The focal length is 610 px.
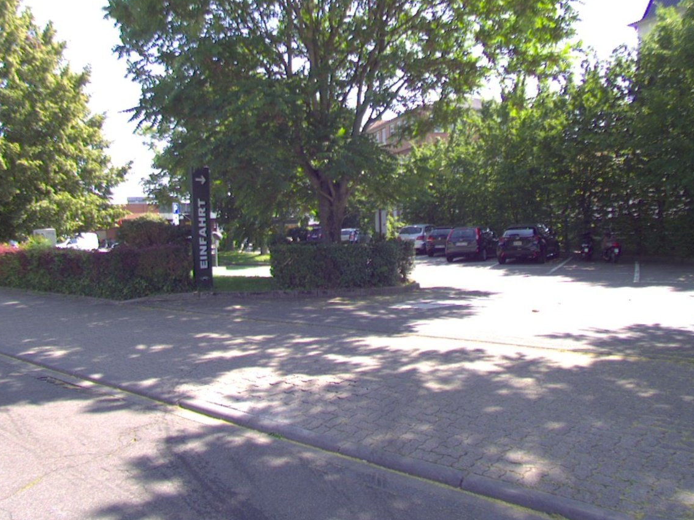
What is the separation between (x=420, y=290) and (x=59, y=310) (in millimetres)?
8243

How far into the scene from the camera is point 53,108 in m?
21.8

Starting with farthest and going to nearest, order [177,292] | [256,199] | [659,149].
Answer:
[659,149]
[256,199]
[177,292]

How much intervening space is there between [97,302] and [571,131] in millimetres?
18487

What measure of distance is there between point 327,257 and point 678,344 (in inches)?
307

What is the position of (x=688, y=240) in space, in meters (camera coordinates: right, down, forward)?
(11.35, -0.65, 20.91)

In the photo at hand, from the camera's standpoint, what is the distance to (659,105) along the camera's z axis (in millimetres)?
19534

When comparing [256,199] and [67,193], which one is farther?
[67,193]

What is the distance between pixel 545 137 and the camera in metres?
24.4

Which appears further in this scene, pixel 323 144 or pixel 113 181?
pixel 113 181

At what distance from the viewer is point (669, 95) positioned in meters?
19.4

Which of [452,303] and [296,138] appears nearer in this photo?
[452,303]

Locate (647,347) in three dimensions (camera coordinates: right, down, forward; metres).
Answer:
(3.36, 0.95, 7.09)

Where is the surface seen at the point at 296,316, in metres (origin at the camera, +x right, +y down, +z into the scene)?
(-0.87, 0.94, 10.44)

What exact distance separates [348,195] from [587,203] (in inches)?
534

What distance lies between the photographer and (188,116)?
12.0 meters

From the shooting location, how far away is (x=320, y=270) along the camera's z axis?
13672 millimetres

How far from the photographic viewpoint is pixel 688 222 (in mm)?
20773

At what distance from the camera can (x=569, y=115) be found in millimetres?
25402

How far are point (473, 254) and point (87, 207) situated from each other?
50.6 ft

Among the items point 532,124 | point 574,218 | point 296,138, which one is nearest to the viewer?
point 296,138

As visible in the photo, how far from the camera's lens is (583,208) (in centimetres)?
2523

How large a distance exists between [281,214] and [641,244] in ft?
49.1
